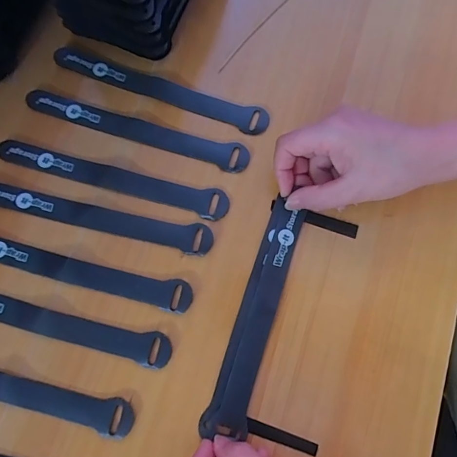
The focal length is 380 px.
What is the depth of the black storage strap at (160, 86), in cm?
34.7
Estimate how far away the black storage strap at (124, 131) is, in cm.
33.7
